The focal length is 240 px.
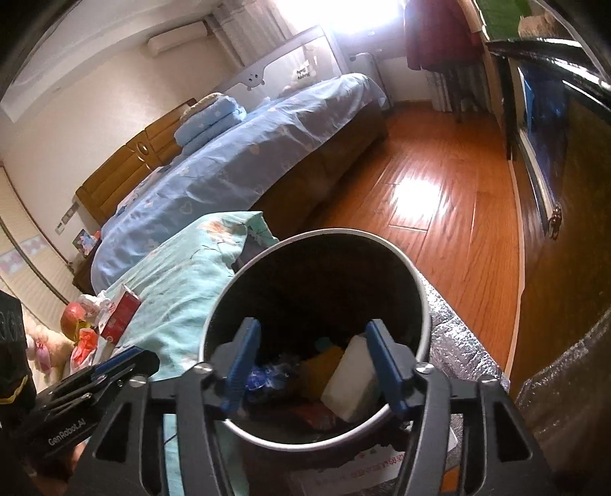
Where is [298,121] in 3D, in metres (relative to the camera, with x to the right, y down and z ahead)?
(-0.046, -0.524, 0.763)

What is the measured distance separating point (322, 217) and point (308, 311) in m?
0.771

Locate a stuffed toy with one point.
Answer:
(46,343)

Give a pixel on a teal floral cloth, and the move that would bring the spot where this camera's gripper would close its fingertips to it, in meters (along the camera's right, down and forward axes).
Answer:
[183, 282], offset (-0.143, -0.015, 0.106)

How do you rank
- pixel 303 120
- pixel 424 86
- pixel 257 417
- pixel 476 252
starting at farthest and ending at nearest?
pixel 424 86
pixel 303 120
pixel 476 252
pixel 257 417

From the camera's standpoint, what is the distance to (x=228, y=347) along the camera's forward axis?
0.299ft

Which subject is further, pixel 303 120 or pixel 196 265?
pixel 303 120

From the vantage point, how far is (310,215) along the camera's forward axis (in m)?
1.035

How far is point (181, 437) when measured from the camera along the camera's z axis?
0.043m

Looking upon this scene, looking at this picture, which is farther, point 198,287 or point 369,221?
point 369,221

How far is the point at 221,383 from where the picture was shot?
0.232ft

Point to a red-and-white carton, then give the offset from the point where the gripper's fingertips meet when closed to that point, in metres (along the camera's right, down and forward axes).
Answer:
[120, 314], offset (-0.258, 0.033, 0.107)

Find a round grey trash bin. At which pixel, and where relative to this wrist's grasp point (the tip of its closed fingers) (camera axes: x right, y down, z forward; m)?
[416, 282], offset (0.070, -0.023, 0.018)

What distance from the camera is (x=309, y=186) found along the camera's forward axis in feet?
2.981

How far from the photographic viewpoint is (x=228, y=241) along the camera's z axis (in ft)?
1.092

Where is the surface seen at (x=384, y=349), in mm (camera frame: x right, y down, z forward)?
(30, 36, 89)

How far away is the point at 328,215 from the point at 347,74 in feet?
2.900

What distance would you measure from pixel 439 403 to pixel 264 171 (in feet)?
2.480

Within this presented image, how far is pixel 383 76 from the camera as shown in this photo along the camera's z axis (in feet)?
5.053

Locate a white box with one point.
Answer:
(354, 377)

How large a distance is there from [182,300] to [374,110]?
1.416 m

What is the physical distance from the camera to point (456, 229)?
2.216ft
